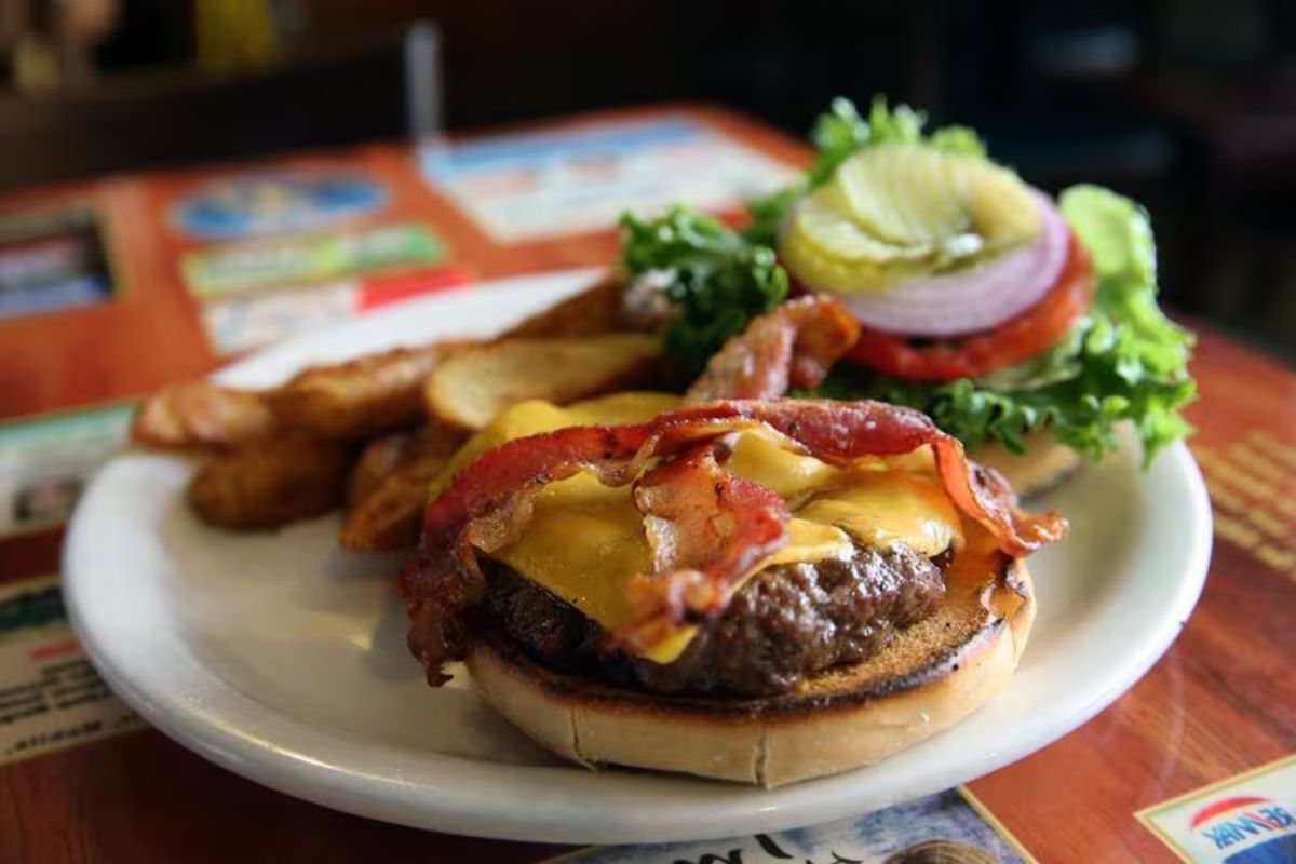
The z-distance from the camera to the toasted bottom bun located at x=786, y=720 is 15.0in.
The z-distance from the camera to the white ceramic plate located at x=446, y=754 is 16.1in.
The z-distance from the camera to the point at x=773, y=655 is 15.1in.
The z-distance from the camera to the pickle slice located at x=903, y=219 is 21.5in.
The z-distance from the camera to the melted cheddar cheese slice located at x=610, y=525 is 15.8in.
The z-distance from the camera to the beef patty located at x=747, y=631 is 15.0in.
